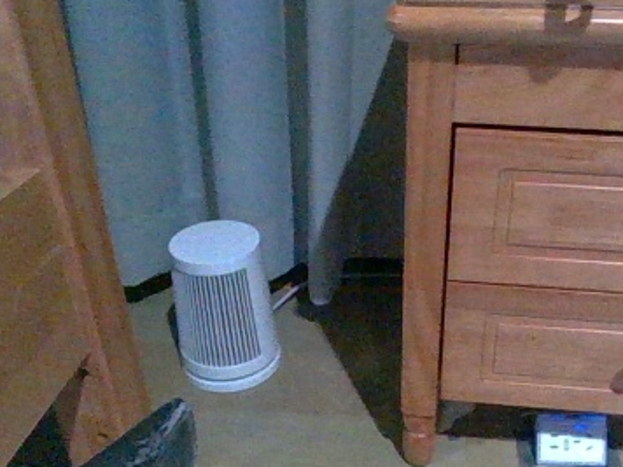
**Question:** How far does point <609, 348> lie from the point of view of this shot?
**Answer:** 64.5 cm.

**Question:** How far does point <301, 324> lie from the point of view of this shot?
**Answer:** 105.5 cm.

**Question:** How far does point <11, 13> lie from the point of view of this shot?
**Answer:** 50.2 cm.

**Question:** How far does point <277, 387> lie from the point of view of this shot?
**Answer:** 92.8 cm.

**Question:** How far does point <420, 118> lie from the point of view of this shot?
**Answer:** 58.4 cm.

